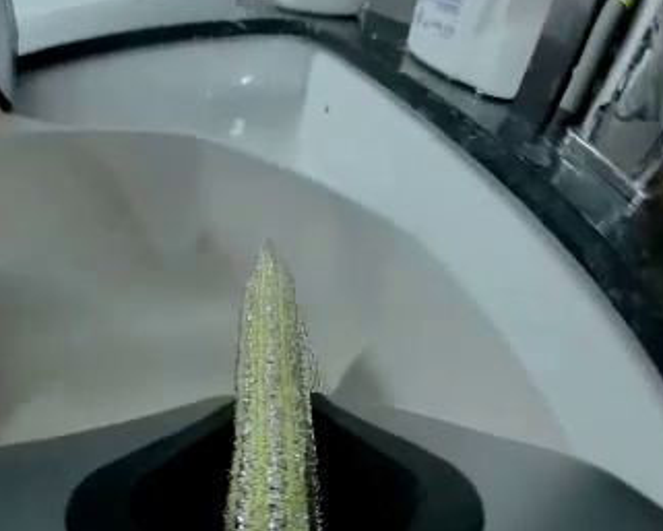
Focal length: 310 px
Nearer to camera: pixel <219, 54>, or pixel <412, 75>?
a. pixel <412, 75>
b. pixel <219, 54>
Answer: a
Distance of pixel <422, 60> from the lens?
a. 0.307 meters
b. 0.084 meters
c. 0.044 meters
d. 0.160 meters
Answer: d
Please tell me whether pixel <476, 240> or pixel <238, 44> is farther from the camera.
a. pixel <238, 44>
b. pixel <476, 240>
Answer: a
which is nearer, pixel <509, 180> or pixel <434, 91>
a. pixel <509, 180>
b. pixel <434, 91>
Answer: a
